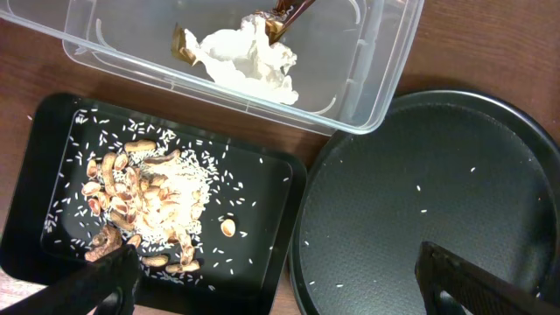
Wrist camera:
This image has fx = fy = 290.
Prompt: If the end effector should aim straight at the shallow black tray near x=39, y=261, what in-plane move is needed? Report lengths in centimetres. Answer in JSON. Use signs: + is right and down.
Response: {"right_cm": -25.8, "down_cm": 16.0}

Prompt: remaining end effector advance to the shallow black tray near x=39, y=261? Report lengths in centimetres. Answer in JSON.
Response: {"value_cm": 15.0}

